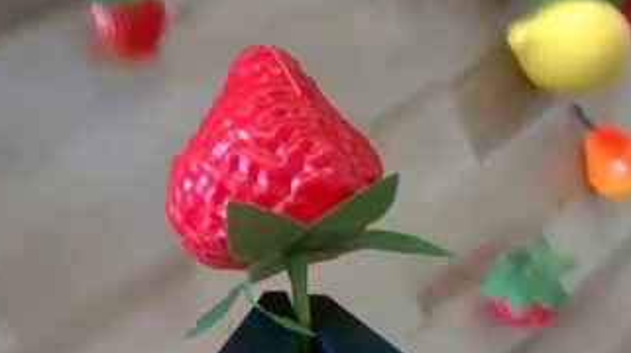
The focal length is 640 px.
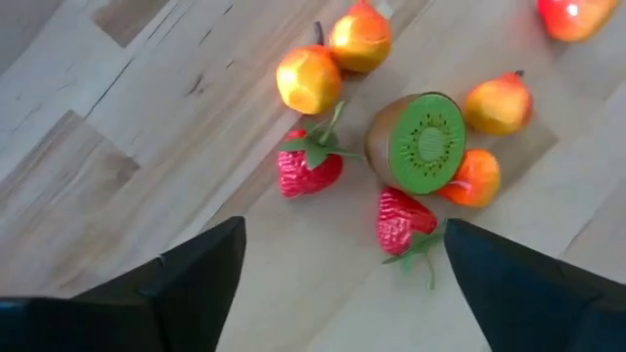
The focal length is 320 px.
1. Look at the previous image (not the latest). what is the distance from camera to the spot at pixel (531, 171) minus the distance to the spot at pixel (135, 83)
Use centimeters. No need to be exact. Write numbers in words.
Eleven centimetres.
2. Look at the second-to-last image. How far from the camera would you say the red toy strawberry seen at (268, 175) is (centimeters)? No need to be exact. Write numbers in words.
Nine centimetres.
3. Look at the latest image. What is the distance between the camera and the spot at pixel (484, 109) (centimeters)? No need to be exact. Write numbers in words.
Sixteen centimetres.
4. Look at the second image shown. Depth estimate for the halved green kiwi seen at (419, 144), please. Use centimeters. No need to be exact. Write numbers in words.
Fourteen centimetres.
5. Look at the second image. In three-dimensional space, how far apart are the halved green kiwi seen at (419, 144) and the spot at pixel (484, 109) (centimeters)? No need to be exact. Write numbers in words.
Five centimetres.
